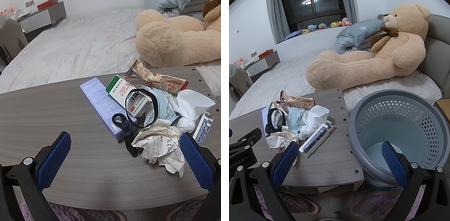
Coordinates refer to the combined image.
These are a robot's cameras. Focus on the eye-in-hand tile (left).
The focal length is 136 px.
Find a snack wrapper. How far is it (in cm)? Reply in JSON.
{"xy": [157, 77], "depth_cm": 25.2}
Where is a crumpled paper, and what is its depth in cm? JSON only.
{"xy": [160, 146], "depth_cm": 16.5}
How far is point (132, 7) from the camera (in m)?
1.470
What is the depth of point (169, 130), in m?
0.200
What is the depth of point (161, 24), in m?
0.393
